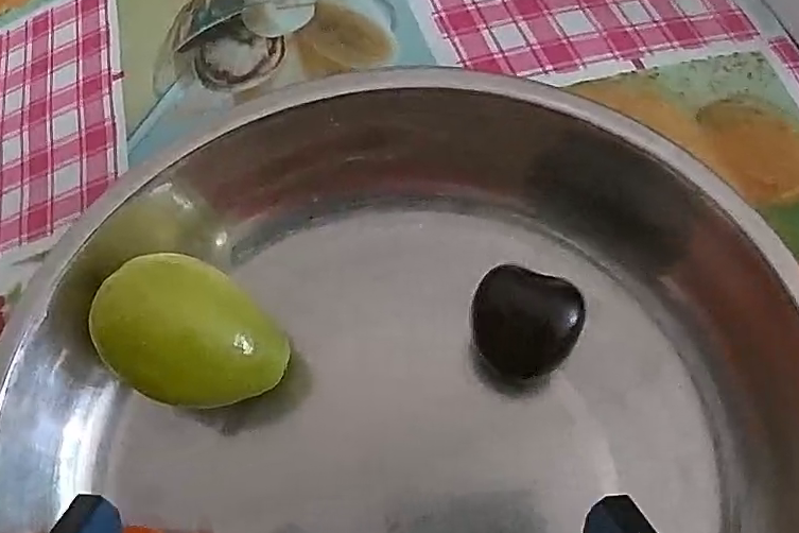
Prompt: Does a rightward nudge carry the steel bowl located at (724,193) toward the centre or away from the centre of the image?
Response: away from the centre

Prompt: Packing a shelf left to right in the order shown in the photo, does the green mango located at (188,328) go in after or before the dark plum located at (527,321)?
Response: before

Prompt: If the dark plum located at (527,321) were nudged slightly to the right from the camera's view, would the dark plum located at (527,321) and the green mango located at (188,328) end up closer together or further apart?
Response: further apart

